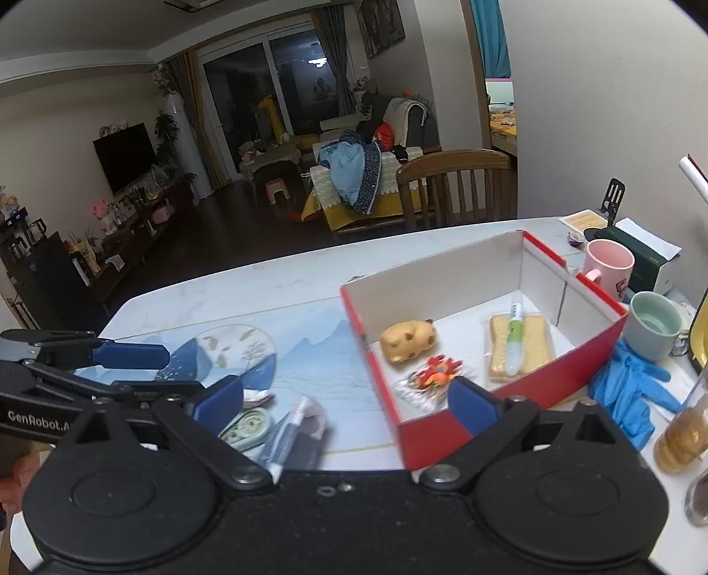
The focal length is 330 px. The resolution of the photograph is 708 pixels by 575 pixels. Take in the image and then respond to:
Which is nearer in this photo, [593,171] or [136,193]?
[593,171]

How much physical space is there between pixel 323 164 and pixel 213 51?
3.620 m

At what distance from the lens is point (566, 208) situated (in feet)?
2.616

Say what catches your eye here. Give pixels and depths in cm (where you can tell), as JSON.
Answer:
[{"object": "green mug", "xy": [655, 325]}, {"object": "red snack packet", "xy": [436, 376], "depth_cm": 35.5}, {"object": "pink mug", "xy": [609, 266]}, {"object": "blue-white packet", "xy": [291, 436], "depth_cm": 29.6}, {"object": "mint round case", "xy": [245, 427], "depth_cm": 37.6}, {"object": "wooden chair", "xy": [461, 162], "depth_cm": 106.1}]

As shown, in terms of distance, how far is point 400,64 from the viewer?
6.953ft

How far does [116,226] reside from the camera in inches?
107.03

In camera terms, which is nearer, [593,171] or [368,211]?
[593,171]

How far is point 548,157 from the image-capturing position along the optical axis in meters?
0.807

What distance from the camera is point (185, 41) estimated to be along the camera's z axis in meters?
2.983

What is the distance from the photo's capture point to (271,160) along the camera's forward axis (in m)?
3.187

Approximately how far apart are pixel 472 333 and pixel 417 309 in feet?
0.277

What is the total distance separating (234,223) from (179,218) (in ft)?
4.348

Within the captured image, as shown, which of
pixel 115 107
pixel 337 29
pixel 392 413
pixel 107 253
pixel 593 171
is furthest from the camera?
pixel 337 29

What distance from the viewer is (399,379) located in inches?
15.75

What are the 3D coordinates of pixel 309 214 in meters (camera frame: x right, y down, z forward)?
(-0.262, -0.585, 2.153)

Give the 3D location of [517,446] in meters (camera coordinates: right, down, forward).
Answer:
(0.042, 0.036, 0.069)

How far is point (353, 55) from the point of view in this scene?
3.629 m

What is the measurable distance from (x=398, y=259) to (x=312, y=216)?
1746 mm
